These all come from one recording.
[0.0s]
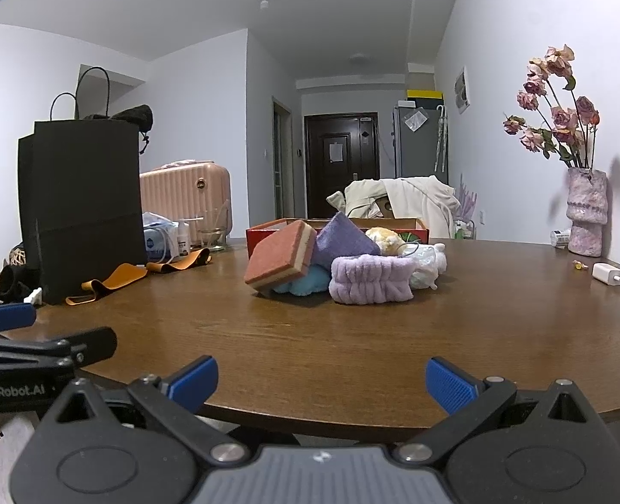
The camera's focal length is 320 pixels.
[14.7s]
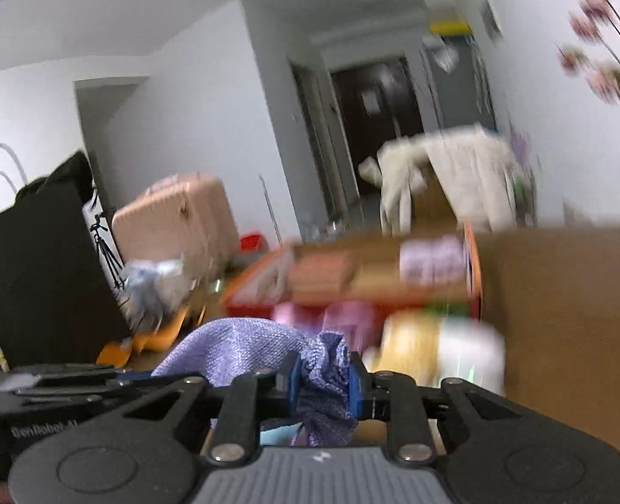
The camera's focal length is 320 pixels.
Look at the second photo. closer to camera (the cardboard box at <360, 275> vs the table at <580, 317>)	table
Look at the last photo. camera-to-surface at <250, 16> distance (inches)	98
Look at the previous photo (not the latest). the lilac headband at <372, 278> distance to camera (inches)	15
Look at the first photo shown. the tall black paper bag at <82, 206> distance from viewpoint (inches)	19
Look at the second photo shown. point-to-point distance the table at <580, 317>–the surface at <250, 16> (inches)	134
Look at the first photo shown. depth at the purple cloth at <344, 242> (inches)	16
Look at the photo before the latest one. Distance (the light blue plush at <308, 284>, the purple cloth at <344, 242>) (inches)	3
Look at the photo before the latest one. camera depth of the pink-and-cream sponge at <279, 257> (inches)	15
